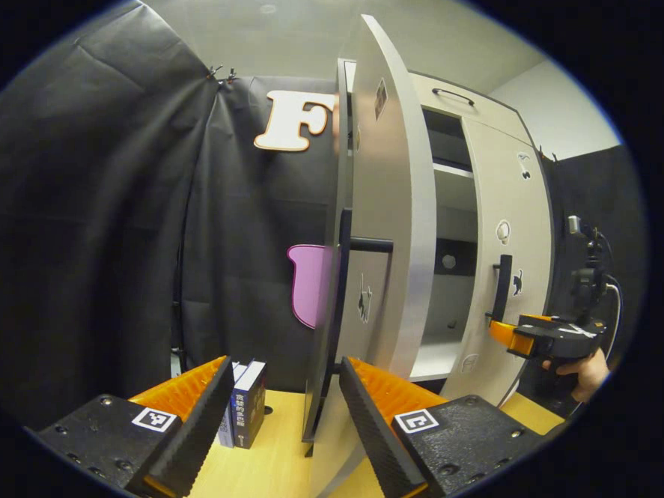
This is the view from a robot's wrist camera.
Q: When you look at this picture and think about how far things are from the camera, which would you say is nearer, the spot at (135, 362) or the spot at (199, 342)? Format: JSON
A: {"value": "spot at (135, 362)"}
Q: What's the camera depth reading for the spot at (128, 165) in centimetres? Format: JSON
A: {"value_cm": 35.3}
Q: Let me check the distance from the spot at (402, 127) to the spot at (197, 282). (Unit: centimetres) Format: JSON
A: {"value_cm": 67.3}
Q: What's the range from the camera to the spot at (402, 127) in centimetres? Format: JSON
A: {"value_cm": 12.8}
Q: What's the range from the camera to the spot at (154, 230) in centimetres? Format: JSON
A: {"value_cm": 48.7}
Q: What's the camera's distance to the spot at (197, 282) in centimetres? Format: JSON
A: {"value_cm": 60.4}
